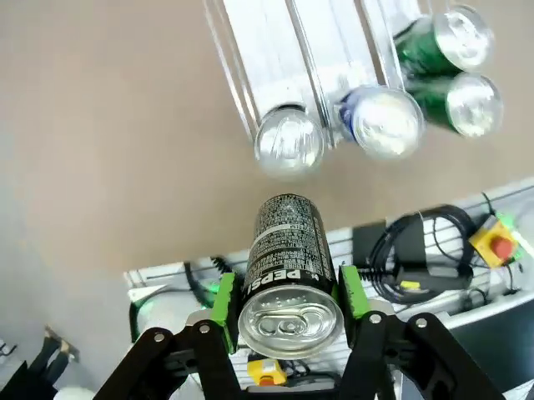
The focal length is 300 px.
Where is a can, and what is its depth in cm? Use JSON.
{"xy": [289, 317], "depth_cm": 12.5}
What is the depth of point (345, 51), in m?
0.291
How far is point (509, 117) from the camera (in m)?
0.295
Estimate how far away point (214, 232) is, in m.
0.406
